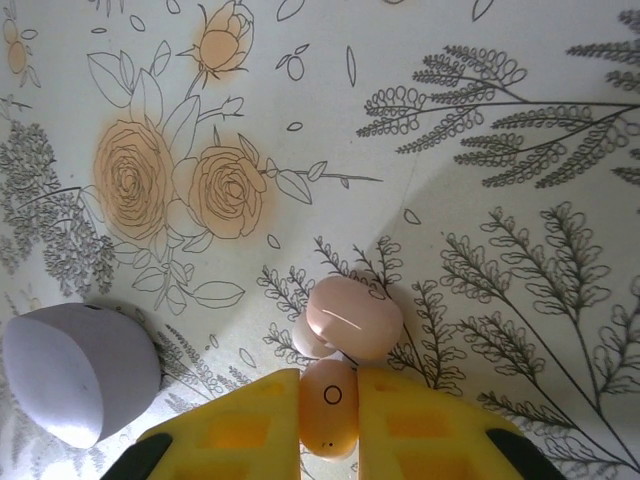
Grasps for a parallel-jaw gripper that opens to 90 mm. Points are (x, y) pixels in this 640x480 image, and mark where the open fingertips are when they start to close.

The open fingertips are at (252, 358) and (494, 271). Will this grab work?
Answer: No

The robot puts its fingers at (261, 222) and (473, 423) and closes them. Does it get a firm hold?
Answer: Yes

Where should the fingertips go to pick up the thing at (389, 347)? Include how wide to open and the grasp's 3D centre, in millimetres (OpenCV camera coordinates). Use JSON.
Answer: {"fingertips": [[296, 262], [421, 376]], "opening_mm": 39, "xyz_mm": [8, 18, 92]}

